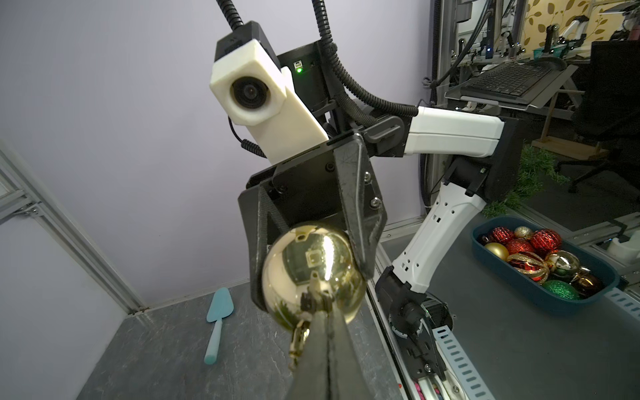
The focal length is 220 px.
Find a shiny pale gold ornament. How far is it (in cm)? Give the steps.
Pixel: (312, 277)
Opposite edges: (262, 281), (356, 268)
Apparent size = √((356 − 262)² + (281 − 268)²) = 95 px
Physical size ≈ 4.6 cm
Distance from the camera = focal length × physical size / apparent size = 220 × 4.6 / 95 = 10.7 cm
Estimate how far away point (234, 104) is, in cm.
10.8
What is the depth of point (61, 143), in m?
0.506
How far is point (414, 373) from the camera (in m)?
0.432
